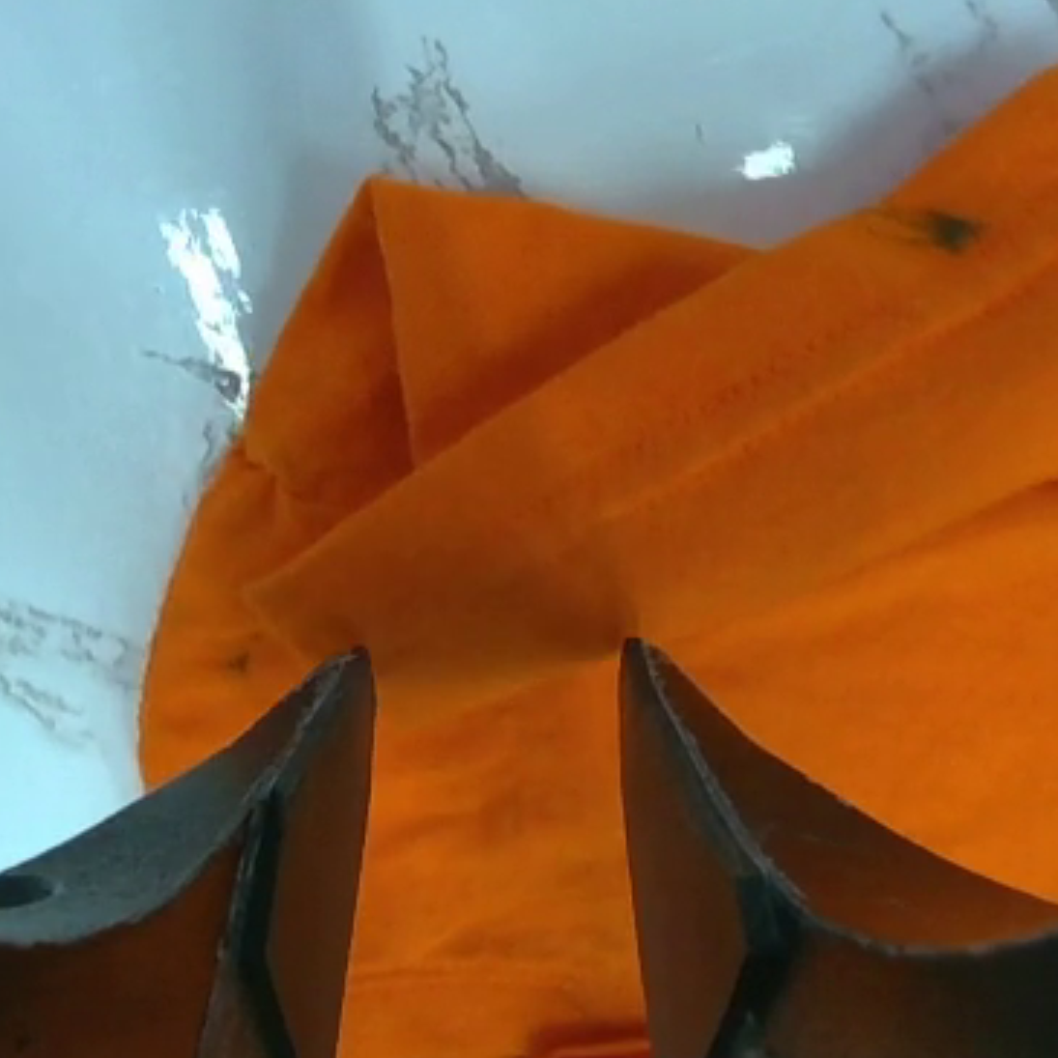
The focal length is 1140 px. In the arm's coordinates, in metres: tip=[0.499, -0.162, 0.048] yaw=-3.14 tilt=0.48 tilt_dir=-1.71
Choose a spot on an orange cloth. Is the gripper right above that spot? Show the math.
Orange cloth: pixel (1004, 485)
Where the gripper would land: (487, 639)
Gap right in the picture ~ 0.068 m
Gap up in the picture ~ 0.022 m
Picture right, in the arm's axes = (cos(yaw), sin(yaw)) = (cos(-3.14), sin(-3.14)) = (-1.000, -0.002)
Picture up, in the arm's axes = (-sin(yaw), cos(yaw)) = (0.002, -1.000)
Move = gap right * picture right + gap up * picture up = 0.068 * (-1.000, -0.002) + 0.022 * (0.002, -1.000) = (-0.068, -0.022) m
Target = tip + move = (0.499, -0.162) + (-0.068, -0.022) = (0.431, -0.184) m
Distance to move = sqrt((-0.068)**2 + (-0.022)**2) = 0.071 m
Lined up (within 0.02 m)? 0.071 >= 0.02, so no
